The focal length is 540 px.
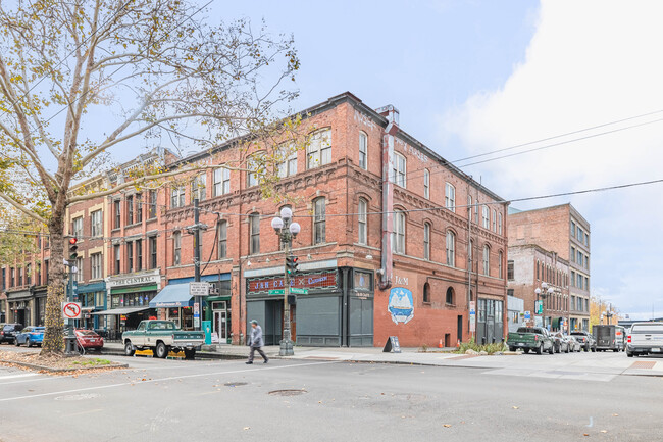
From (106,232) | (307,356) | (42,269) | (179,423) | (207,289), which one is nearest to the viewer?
(179,423)

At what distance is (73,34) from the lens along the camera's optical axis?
16.7 metres

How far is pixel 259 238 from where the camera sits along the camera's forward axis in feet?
101

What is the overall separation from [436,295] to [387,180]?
9.56 meters

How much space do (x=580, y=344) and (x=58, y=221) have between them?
1357 inches

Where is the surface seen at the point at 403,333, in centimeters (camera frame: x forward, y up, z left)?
(3061, -631, -405)

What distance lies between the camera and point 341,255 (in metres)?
26.3

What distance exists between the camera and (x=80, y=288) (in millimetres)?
45125

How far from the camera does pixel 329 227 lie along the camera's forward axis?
27.1 metres

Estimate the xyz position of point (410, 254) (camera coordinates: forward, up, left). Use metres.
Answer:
(31.95, -1.98, -4.64)

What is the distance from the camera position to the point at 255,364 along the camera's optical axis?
18.4 metres

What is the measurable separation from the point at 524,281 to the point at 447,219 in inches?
943

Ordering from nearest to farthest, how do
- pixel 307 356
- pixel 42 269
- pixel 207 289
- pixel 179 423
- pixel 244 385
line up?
1. pixel 179 423
2. pixel 244 385
3. pixel 307 356
4. pixel 207 289
5. pixel 42 269

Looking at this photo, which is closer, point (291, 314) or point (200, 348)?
point (200, 348)

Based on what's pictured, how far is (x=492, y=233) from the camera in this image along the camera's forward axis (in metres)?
44.7

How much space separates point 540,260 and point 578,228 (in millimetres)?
19207

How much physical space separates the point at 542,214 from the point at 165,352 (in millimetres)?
56799

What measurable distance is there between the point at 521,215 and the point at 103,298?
5009 cm

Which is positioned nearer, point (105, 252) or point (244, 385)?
point (244, 385)

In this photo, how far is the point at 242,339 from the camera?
30.6 meters

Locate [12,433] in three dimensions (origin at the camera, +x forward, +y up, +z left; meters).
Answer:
(7.95, -3.10, 4.66)

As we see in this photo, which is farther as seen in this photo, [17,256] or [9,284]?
[9,284]

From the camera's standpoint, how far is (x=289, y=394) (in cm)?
1106
